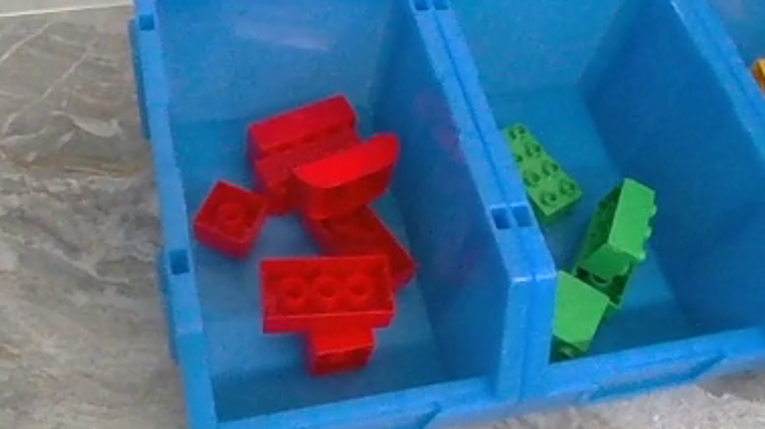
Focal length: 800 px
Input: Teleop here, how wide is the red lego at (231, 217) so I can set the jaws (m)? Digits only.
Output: 0.035
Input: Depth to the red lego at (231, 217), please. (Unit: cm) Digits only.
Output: 44.5
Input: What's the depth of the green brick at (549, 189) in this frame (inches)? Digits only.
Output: 18.9
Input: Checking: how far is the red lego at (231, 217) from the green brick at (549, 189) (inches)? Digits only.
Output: 7.5
